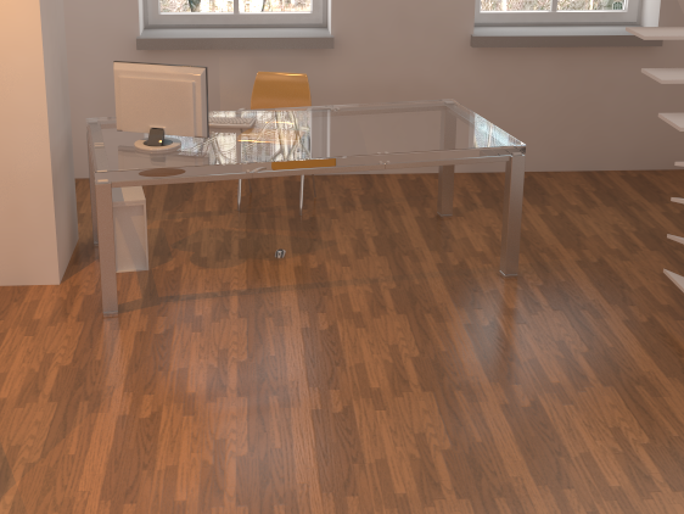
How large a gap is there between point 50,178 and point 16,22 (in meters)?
0.82

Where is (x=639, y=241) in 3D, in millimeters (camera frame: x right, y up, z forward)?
(1775, 94, 6495)

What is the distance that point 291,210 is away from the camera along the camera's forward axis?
696 centimetres

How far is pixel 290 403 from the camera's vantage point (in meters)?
4.62

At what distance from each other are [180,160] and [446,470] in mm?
2121

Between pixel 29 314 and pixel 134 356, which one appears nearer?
pixel 134 356

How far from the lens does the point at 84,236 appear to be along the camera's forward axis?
21.2ft

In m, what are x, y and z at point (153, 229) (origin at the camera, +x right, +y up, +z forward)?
(-1.15, 0.17, 6.59)

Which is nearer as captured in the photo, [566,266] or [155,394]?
[155,394]

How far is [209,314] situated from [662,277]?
2.49 meters

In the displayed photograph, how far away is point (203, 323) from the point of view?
211 inches

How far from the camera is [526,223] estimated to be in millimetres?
6775

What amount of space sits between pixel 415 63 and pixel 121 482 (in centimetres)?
425

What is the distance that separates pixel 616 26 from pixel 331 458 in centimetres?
477

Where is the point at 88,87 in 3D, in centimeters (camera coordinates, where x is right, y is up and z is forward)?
(-174, 116, 731)

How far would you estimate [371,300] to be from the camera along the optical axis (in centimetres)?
564

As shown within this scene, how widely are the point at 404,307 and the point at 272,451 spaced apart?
1501 millimetres

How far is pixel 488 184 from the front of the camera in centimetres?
752

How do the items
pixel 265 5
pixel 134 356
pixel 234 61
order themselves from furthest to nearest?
pixel 265 5 → pixel 234 61 → pixel 134 356

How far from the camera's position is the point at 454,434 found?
4.41m

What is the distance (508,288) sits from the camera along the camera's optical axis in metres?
5.81

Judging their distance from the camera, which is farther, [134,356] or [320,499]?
[134,356]

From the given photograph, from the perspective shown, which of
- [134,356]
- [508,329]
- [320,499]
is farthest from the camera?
[508,329]
